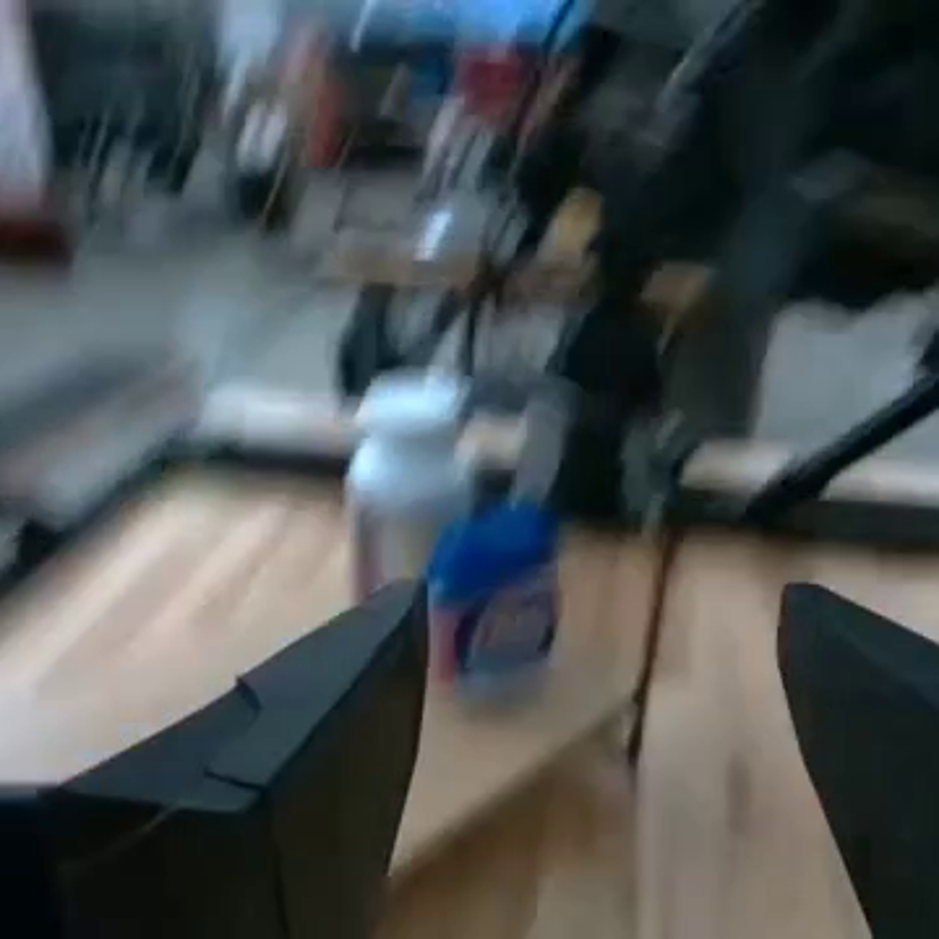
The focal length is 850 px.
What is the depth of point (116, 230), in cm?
509.3
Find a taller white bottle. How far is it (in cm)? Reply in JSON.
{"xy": [413, 473], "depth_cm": 40.2}
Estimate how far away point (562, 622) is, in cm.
56.8
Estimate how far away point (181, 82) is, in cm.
475.6
